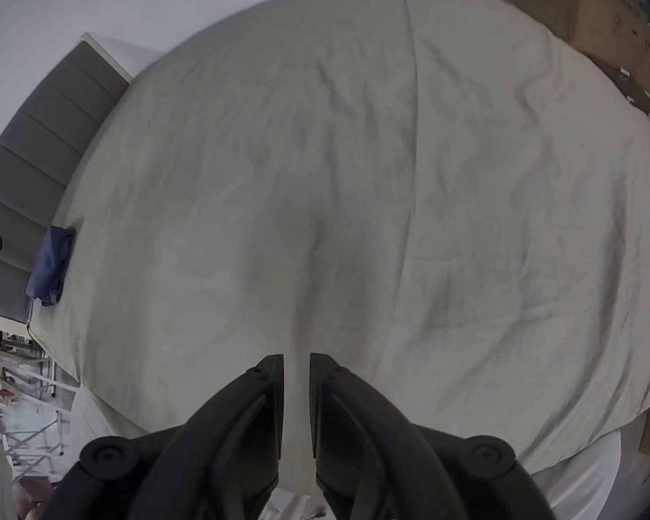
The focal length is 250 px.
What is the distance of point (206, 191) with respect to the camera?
0.827 ft

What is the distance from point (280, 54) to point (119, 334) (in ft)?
1.60

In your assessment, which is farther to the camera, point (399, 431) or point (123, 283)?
point (123, 283)

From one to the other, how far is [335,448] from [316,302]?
0.12 metres

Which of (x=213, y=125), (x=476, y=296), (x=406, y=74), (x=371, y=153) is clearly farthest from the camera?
(x=213, y=125)

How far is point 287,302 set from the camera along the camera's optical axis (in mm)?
191

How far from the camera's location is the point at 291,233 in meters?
0.21

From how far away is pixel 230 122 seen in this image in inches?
11.21

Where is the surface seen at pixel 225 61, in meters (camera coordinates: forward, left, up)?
(0.377, 0.191, 0.413)

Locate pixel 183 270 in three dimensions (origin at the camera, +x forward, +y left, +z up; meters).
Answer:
(0.225, 0.143, -0.011)

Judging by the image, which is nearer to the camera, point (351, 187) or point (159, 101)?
point (351, 187)

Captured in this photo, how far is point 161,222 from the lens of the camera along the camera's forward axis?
0.26 meters

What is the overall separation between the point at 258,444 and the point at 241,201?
21.7cm

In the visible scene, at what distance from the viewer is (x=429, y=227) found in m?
0.18

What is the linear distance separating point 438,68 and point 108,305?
52.8 centimetres

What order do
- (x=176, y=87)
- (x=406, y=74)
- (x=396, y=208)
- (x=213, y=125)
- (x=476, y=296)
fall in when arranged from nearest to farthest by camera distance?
(x=476, y=296) < (x=396, y=208) < (x=406, y=74) < (x=213, y=125) < (x=176, y=87)

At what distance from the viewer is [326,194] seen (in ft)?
0.69

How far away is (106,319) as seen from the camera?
0.780 feet

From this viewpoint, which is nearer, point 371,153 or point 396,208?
point 396,208

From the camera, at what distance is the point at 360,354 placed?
16.7 centimetres

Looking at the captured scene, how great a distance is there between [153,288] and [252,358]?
14.8 centimetres

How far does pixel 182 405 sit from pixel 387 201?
259mm

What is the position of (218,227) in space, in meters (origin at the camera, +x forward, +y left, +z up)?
(0.231, 0.105, 0.033)
